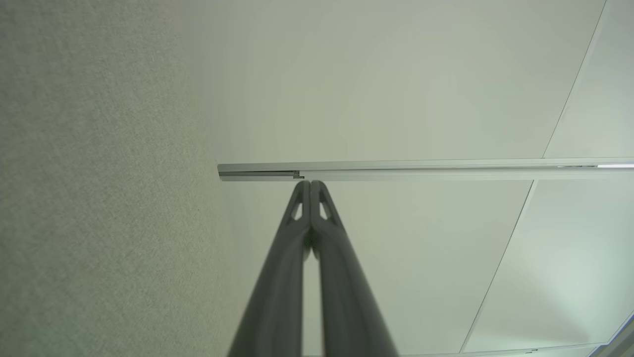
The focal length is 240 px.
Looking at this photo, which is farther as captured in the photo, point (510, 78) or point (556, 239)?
point (556, 239)

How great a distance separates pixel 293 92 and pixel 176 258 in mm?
495

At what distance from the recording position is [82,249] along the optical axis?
158mm

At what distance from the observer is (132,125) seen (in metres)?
0.211

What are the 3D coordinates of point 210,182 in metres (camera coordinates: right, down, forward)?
(-0.165, 0.023, 0.380)

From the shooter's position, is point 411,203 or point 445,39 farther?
point 411,203

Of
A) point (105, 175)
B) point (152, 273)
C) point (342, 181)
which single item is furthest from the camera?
point (342, 181)

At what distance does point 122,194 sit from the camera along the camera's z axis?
7.69 inches

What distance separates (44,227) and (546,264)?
1315mm

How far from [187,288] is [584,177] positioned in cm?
108.0

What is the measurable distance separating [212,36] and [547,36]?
2.720 feet

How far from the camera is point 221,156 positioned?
0.726 m

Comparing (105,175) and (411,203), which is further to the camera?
(411,203)

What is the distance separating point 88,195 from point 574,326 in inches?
68.27

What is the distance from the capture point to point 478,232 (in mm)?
852

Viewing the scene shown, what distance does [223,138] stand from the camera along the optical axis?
2.308 ft

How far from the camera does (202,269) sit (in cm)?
32.9

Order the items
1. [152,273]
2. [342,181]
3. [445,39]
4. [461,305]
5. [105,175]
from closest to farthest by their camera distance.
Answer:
[105,175]
[152,273]
[445,39]
[342,181]
[461,305]

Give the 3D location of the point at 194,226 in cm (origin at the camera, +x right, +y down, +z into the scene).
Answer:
(-15.7, 7.7, 31.5)

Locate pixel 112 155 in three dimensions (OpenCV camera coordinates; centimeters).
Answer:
(-16.0, -0.9, 18.7)

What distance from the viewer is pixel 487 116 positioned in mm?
673

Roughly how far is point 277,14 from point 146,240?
0.556m

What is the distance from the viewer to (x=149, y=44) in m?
0.241
